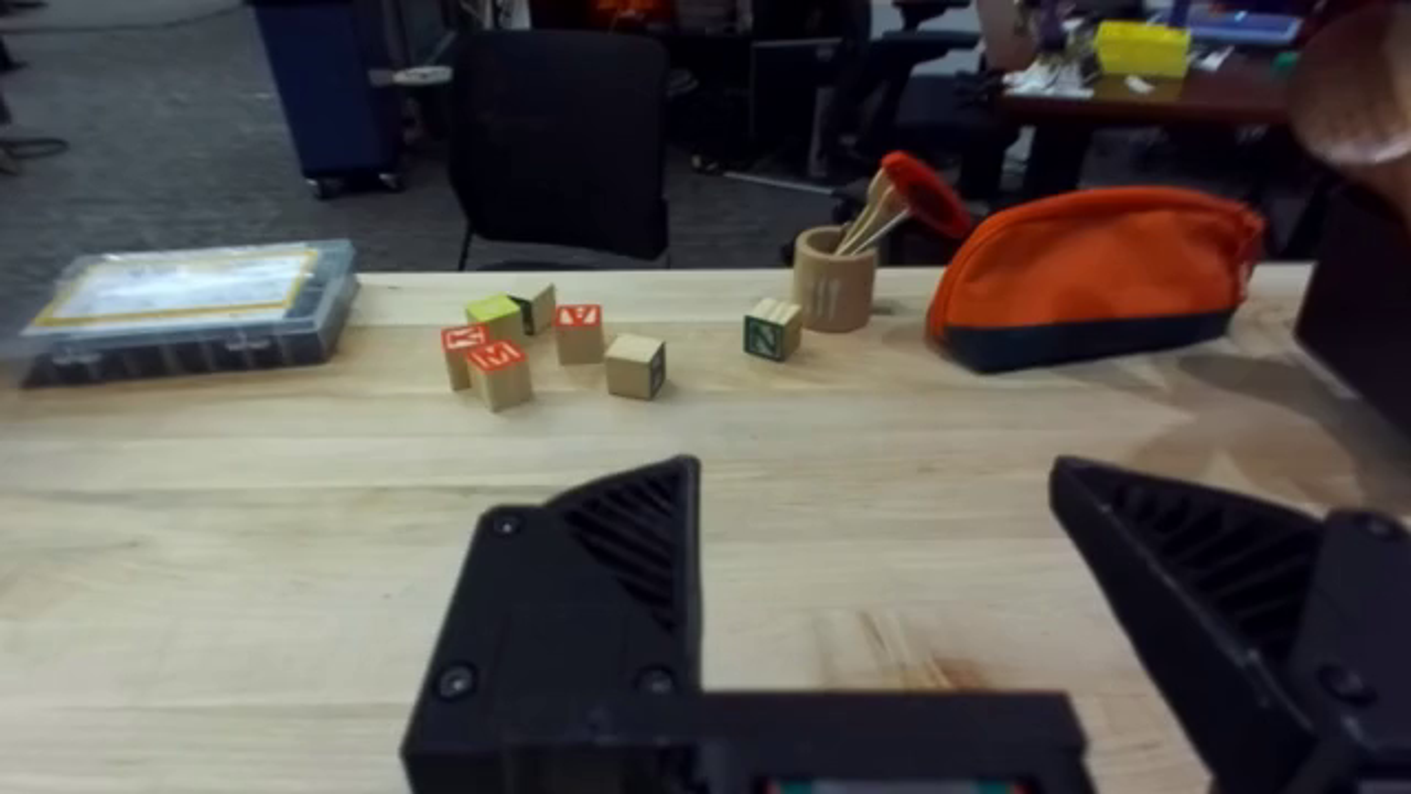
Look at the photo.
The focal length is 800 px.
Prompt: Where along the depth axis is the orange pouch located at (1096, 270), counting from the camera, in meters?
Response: About 0.534 meters.

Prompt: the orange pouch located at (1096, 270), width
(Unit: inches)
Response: About 4.4 inches.

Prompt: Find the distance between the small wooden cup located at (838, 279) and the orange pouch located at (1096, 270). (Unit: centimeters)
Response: About 16.9 centimeters.

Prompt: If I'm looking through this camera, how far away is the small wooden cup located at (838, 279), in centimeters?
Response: About 55.9 centimeters.

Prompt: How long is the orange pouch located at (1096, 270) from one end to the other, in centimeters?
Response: About 23.4 centimeters.

